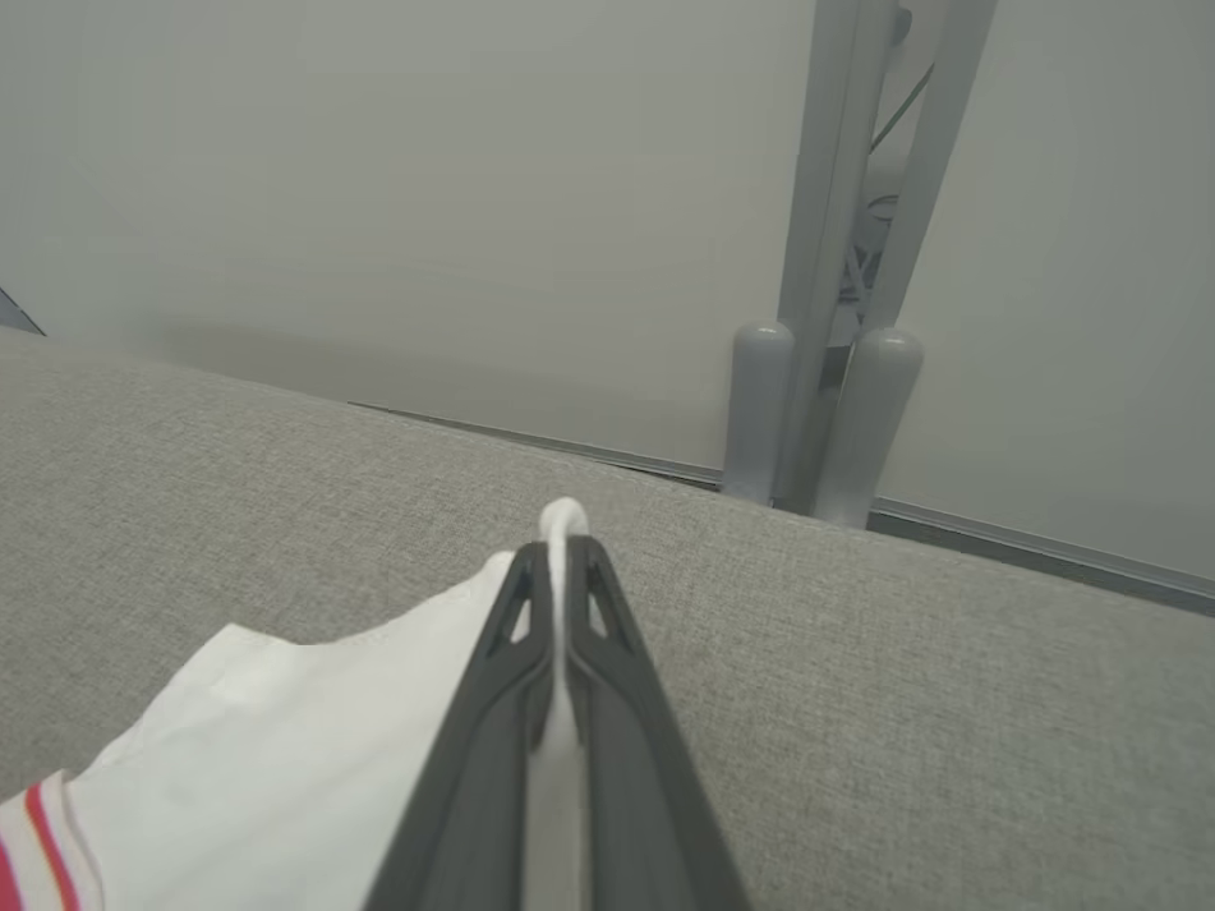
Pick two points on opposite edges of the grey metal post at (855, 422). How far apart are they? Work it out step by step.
Actual span ≈ 4.3 cm
Edge pixels: (834, 415), (894, 436)
Span in the image = √((894 - 834)² + (436 - 415)²) = 64 px
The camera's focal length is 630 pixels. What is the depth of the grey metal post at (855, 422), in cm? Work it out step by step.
Distance = focal length · actual span / span in the image = 630 · 4.3 / 64 = 42.3 cm
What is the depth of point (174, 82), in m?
0.446
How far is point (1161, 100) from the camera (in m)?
0.245
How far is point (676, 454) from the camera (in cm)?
51.9
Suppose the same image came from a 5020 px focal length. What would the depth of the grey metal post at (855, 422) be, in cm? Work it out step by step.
Distance = focal length · actual span / span in the image = 5020 · 4.3 / 64 = 337.3 cm
